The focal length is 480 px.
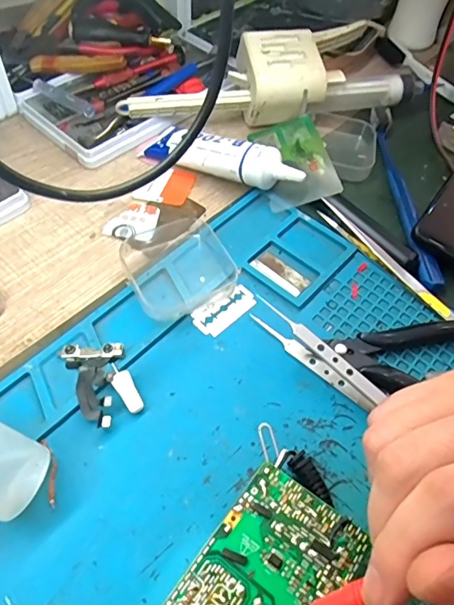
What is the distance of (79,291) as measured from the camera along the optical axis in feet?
1.016

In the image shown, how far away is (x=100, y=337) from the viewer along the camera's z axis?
0.921ft

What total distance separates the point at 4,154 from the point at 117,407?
0.240 meters

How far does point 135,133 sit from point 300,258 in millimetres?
173

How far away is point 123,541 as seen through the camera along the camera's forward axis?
0.738ft

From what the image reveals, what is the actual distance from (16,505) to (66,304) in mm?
127

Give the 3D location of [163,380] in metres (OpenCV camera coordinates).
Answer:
(-0.036, 0.044, 0.272)

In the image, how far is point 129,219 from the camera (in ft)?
1.129

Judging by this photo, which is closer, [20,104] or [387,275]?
[387,275]

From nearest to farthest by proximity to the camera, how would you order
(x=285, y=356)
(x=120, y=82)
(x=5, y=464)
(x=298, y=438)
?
1. (x=5, y=464)
2. (x=298, y=438)
3. (x=285, y=356)
4. (x=120, y=82)

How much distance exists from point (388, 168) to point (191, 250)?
184 millimetres

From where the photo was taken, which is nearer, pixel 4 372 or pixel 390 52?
pixel 4 372

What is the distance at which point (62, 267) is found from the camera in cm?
31.9

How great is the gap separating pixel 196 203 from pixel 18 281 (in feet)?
0.446

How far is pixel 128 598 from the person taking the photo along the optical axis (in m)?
0.211

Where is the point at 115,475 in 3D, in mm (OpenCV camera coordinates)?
(-56, 87, 241)

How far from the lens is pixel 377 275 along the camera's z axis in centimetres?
32.5

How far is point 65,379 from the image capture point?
266mm

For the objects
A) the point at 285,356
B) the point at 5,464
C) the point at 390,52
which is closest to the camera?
the point at 5,464

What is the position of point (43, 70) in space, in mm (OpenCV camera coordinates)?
(-157, -199, 413)

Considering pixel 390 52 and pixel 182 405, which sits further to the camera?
pixel 390 52

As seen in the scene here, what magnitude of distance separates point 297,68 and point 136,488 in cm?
33.0

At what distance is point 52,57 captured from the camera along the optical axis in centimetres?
41.0
